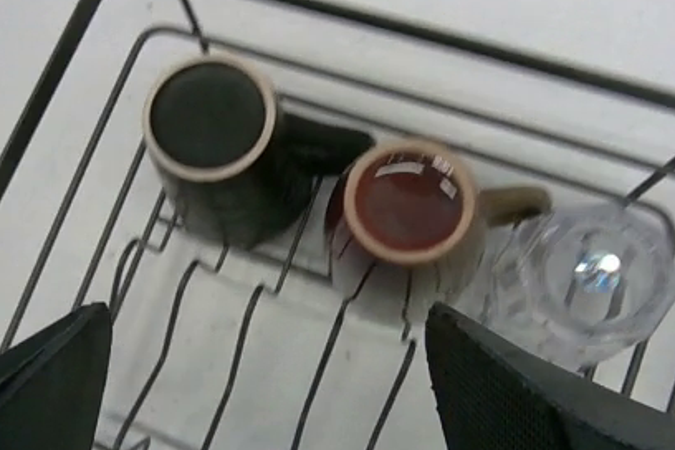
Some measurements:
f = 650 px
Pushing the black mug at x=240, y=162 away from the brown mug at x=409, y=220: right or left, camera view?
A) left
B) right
A
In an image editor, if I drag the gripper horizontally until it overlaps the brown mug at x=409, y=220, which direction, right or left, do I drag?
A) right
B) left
A
